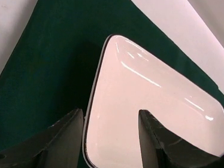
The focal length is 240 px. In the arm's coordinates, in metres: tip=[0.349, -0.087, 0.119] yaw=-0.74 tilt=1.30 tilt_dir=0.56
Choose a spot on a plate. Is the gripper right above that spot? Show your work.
Plate: at (157, 110)
Going straight down, the gripper lands at: (38, 131)
Error right in the image: about 0.167 m
Error up in the image: about 0.041 m
Image right, in the arm's axes = (cos(yaw), sin(yaw)) = (cos(-0.74), sin(-0.74)) = (0.738, -0.674)
Image up, in the arm's axes = (-sin(yaw), cos(yaw)) = (0.674, 0.738)
Move = error right * image right + error up * image up = 0.167 * (0.738, -0.674) + 0.041 * (0.674, 0.738) = (0.151, -0.082) m
Target = tip + move = (0.349, -0.087) + (0.151, -0.082) = (0.500, -0.169) m
Length of the move = sqrt(0.151^2 + (-0.082)^2) = 0.172 m
Lined up (within 0.02 m)? 0.172 >= 0.02, so no
